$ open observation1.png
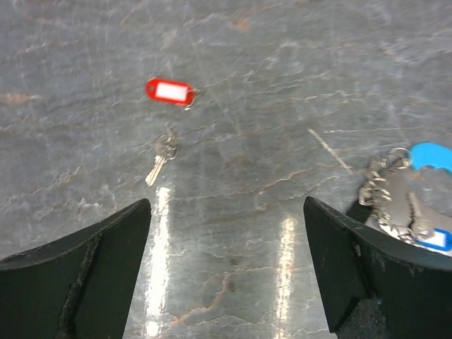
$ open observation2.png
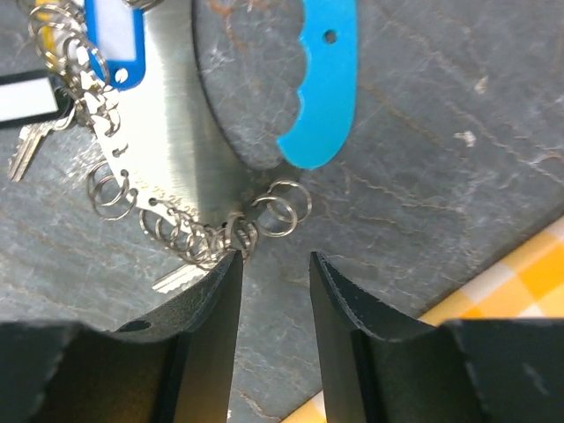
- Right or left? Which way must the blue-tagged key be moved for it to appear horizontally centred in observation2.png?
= right
